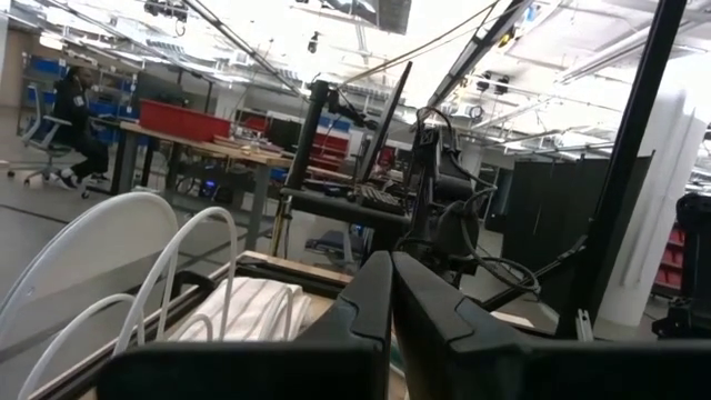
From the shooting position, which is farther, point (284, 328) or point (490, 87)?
point (490, 87)

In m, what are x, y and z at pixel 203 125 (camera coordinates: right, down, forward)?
(-1.153, -0.585, 2.671)

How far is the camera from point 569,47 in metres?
3.936

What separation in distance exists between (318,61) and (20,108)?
397.2 cm

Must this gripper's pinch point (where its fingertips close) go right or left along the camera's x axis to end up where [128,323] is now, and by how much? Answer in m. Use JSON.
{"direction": "left", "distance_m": 0.133}

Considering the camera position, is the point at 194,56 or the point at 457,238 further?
the point at 194,56

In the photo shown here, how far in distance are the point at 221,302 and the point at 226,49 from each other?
5054mm

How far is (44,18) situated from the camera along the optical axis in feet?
15.081

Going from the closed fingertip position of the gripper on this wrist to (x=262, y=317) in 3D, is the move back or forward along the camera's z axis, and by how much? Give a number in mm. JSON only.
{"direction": "forward", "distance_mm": 456}

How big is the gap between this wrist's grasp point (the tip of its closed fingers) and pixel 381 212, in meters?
1.093

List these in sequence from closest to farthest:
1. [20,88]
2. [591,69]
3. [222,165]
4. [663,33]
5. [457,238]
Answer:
[457,238] < [663,33] < [222,165] < [591,69] < [20,88]

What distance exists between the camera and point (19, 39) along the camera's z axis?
4545mm

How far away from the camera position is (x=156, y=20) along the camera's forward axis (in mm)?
4714

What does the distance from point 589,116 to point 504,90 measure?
111.3 cm

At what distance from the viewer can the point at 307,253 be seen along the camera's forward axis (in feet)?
10.424

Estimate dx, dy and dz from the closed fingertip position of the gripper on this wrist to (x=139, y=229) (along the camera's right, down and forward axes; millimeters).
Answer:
(-179, 1, 165)

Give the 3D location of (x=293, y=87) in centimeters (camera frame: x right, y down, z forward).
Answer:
(-88.9, -159.3, 492.4)

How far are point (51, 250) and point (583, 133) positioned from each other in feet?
18.302

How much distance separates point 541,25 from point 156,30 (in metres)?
4.746

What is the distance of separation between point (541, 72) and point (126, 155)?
4806 mm

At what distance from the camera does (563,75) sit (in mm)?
4264

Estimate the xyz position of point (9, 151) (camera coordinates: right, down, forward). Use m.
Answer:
(-4.124, -0.613, 4.212)

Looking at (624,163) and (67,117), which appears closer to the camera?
(624,163)

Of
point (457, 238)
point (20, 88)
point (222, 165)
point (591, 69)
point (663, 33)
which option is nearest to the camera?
point (457, 238)

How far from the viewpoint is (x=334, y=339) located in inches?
2.26

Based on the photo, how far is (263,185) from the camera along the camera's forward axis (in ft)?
9.362

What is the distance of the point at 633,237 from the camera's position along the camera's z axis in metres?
3.623
